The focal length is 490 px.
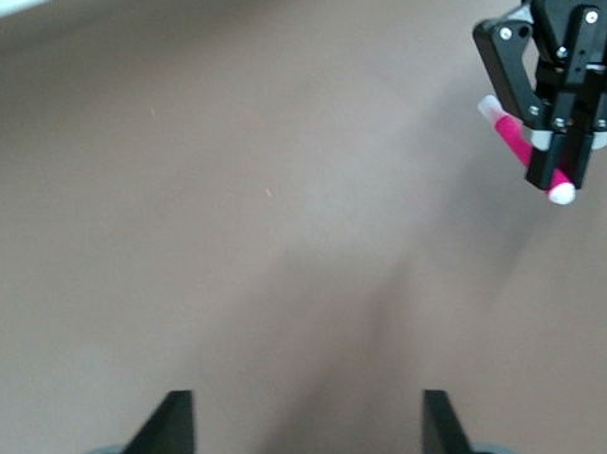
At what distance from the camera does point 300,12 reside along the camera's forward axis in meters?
0.586

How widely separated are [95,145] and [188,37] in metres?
0.166

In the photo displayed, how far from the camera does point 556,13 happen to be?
263mm

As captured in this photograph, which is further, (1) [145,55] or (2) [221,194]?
(1) [145,55]

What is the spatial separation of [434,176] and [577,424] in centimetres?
26.2

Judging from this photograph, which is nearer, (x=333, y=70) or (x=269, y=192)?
(x=269, y=192)

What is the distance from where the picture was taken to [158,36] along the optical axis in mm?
504

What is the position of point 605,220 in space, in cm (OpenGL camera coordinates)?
(34.2, 0.8, -53.2)

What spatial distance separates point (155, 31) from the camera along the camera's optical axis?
0.507m

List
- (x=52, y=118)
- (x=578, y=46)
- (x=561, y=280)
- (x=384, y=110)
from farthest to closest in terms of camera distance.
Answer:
(x=384, y=110) > (x=561, y=280) > (x=52, y=118) > (x=578, y=46)

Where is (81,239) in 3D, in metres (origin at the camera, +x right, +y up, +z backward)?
(-0.166, -0.009, -0.381)

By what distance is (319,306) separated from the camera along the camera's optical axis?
1.323ft

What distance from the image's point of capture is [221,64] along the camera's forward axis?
507 mm

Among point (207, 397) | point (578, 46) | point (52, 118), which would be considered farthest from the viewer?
point (52, 118)

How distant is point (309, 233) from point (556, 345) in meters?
0.250

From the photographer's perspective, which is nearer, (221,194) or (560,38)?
(560,38)

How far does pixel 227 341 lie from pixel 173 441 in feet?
0.767

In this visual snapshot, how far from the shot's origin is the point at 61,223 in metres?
0.383

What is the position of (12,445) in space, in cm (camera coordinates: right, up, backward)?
(-17.5, -13.2, -30.8)

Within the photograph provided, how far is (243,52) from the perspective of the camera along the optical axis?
525 mm

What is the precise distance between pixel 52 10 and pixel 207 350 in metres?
0.364

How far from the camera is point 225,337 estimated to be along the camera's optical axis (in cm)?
37.2

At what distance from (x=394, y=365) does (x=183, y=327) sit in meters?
0.167
